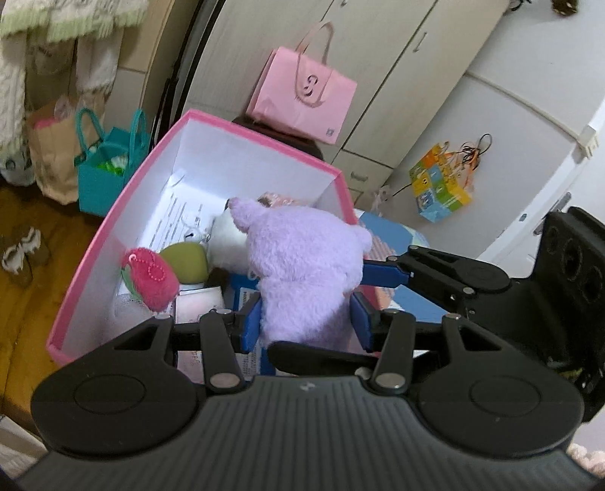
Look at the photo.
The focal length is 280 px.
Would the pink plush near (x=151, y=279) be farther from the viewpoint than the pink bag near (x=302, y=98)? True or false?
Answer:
False
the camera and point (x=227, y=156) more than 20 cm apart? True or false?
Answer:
True
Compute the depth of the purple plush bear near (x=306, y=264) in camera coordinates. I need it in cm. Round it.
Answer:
The camera is 14 cm from the purple plush bear near (x=306, y=264).
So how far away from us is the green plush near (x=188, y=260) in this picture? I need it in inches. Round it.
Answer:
The depth is 10 in.
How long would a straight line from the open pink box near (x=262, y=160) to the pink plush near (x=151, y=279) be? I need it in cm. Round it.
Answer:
About 20 cm, straight-line.
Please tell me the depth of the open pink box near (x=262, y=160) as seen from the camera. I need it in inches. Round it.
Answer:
13 in or so.
